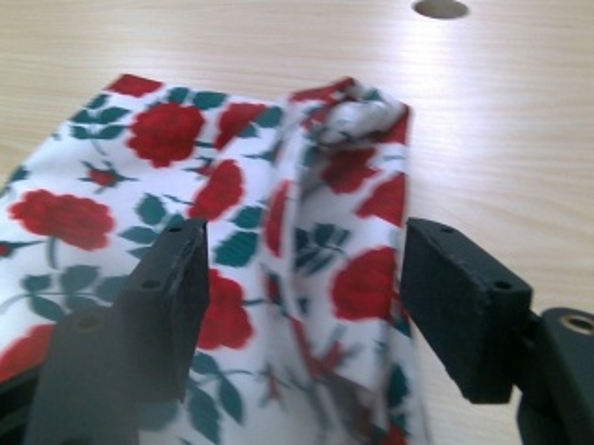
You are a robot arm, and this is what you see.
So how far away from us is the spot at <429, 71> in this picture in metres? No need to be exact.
0.30 meters
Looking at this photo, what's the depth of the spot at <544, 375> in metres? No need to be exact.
0.06 meters
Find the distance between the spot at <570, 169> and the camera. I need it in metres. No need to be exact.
0.23 meters
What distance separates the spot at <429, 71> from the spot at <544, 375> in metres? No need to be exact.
0.28 meters
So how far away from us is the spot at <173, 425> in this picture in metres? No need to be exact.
0.12 meters
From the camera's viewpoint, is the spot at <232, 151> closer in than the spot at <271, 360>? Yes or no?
No
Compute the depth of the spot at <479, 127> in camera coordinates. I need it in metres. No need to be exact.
0.26 meters
